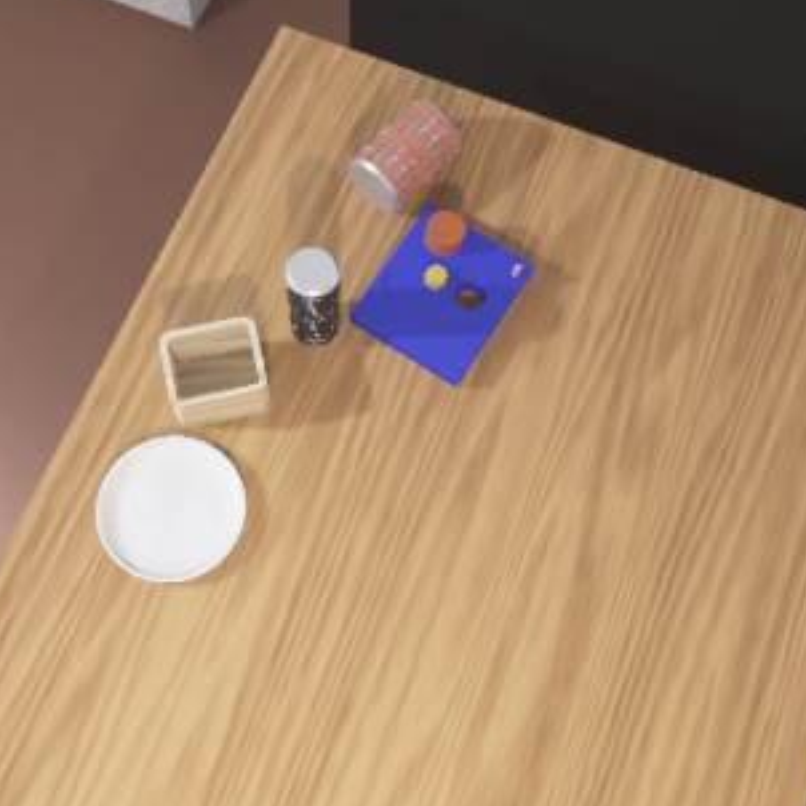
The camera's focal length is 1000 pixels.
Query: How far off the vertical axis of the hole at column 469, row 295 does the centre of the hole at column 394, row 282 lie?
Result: 81 mm
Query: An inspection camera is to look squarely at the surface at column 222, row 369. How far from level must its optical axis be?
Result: 90°
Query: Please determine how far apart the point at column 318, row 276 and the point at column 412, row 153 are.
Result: 212 mm
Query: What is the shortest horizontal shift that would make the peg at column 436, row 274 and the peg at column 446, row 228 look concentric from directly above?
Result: 50 mm
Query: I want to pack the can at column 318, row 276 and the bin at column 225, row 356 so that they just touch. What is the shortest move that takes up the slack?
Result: 39 mm
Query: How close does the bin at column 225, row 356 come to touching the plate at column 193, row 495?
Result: 15 mm
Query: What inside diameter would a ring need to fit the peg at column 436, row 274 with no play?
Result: 22 mm
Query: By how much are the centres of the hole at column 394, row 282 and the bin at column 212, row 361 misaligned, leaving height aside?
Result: 215 mm
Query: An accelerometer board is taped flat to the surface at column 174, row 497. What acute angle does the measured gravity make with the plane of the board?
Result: 90°
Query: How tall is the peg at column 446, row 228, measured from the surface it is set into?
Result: 25 mm
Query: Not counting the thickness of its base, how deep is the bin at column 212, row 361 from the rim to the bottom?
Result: 59 mm
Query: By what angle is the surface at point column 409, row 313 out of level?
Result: 0°
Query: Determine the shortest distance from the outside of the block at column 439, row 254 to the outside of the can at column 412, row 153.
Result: 19 mm
